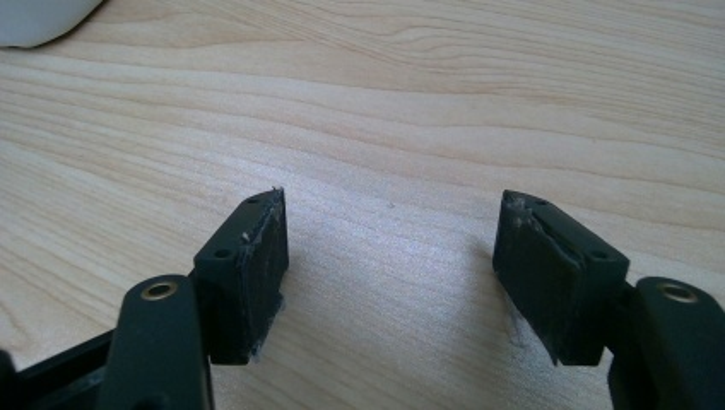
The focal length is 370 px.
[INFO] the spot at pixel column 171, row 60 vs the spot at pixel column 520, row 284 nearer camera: the spot at pixel column 520, row 284
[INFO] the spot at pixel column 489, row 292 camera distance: 4 inches
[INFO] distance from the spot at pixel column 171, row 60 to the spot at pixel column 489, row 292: 6 inches
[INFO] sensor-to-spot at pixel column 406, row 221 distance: 4 inches
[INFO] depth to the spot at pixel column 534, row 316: 3 inches
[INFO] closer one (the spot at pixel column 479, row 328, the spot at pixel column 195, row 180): the spot at pixel column 479, row 328
